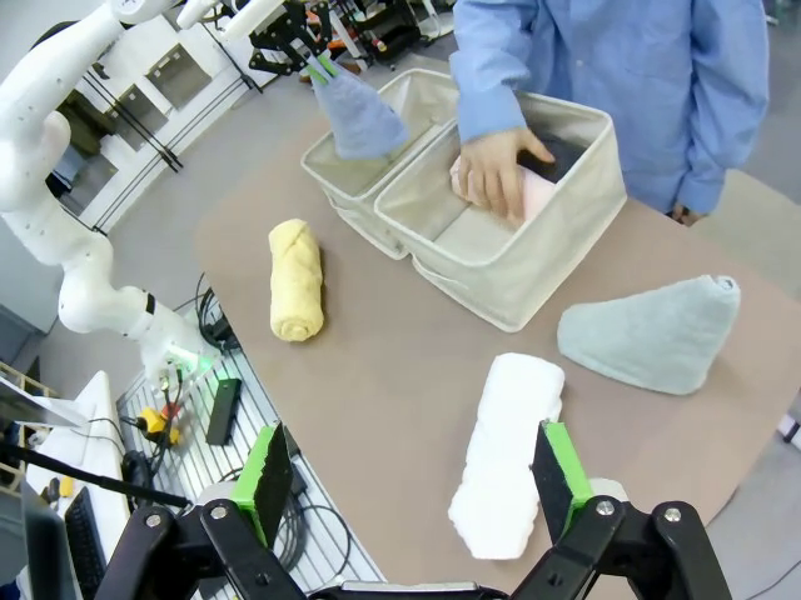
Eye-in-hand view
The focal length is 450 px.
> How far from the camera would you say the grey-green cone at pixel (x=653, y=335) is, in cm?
37.8 cm
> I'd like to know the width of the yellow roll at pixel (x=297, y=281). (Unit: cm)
8.6 cm
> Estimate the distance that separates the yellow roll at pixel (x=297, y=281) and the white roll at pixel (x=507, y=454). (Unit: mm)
423 mm
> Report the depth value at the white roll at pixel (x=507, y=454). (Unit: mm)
434 mm
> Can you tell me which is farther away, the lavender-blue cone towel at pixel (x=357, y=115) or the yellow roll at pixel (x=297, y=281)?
the yellow roll
